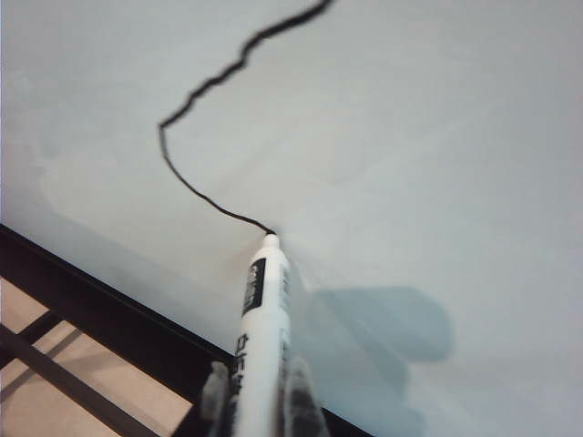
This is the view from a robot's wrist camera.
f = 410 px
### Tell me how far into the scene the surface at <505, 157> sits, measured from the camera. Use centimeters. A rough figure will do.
11 centimetres

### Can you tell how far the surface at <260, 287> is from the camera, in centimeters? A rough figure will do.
13 centimetres

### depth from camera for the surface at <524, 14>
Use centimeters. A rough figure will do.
9 centimetres

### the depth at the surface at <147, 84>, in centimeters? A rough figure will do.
17 centimetres

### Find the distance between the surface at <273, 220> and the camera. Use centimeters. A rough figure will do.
18 centimetres

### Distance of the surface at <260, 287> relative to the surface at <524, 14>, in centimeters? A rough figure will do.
10 centimetres

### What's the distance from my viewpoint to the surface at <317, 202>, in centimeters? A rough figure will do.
16 centimetres

